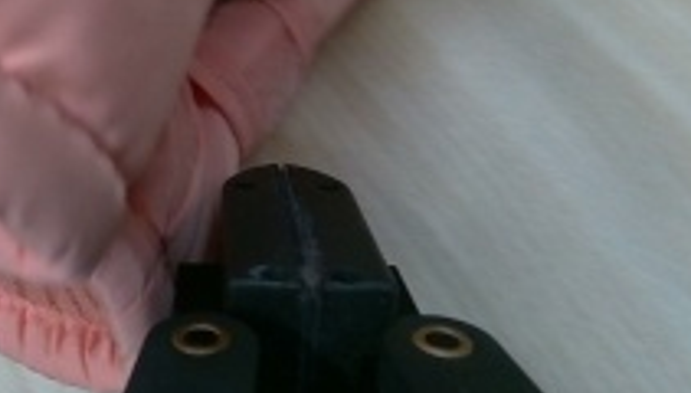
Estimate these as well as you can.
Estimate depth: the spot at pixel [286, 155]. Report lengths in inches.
About 5.0 in
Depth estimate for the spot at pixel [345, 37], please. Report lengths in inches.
About 5.3 in
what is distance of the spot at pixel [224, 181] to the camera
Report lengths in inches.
About 3.8 in
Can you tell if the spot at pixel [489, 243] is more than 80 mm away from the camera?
Yes
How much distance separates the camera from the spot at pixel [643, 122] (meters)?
About 0.129 m
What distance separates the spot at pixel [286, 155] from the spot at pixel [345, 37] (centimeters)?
About 2.6 cm
